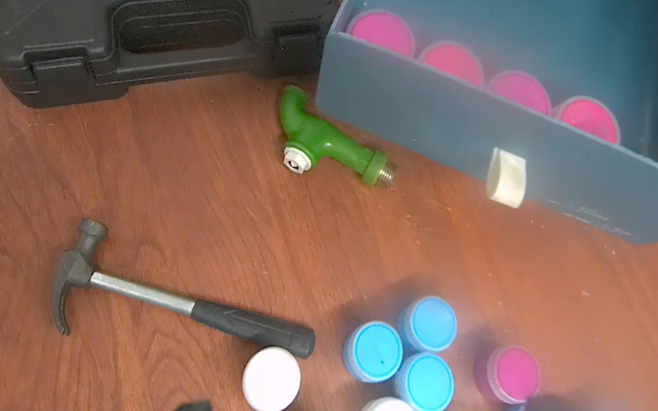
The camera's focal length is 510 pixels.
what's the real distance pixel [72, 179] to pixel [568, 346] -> They're about 380 mm apart.
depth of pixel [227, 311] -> It's roughly 358 mm from the lens.
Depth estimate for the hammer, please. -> 356 mm.
